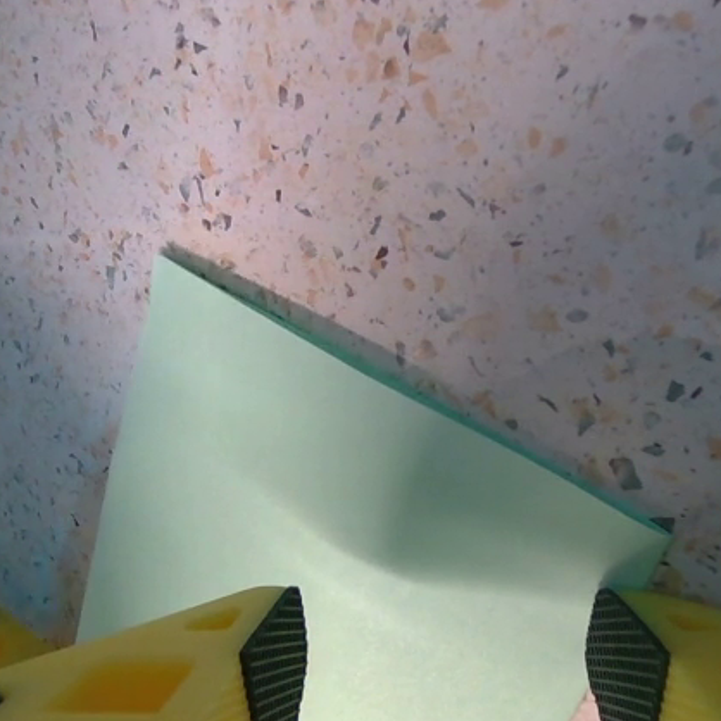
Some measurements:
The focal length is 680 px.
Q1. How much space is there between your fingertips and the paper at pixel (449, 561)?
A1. The paper at pixel (449, 561) is 0.01 m away.

